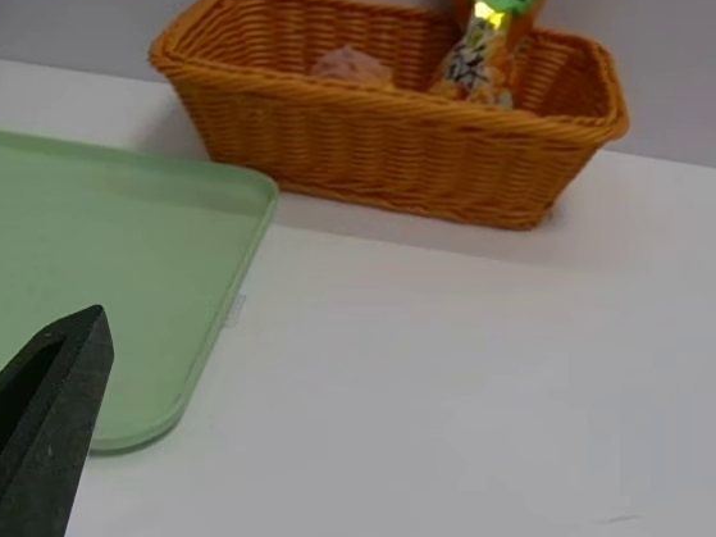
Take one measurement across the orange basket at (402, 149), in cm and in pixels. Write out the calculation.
Real size: about 26.3 cm
Opposite edges: (154, 66), (603, 144)
Size in pixels = sqrt((603 - 154)^2 + (144 - 66)^2) = 456 px
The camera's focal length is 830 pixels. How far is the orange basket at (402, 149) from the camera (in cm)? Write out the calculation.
Distance = focal length * real size / size in pixels = 830 * 26.3 / 456 = 47.9 cm
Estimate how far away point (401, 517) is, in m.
0.345
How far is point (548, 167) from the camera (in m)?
0.501
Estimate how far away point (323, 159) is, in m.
0.531
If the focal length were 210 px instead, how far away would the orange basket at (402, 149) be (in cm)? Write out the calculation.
Distance = focal length * real size / size in pixels = 210 * 26.3 / 456 = 12.1 cm
